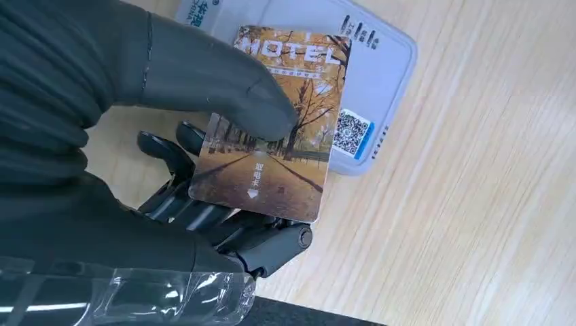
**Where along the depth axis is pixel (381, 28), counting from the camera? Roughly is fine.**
Maybe 0.15 metres.

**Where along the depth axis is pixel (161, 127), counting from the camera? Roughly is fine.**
Maybe 0.18 metres.

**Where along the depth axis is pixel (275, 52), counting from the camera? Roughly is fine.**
Maybe 0.14 metres.

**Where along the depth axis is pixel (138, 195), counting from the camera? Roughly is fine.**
Maybe 0.18 metres.

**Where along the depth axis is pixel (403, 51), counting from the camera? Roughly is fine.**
Maybe 0.16 metres.

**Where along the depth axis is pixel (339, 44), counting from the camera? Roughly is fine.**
Maybe 0.13 metres.

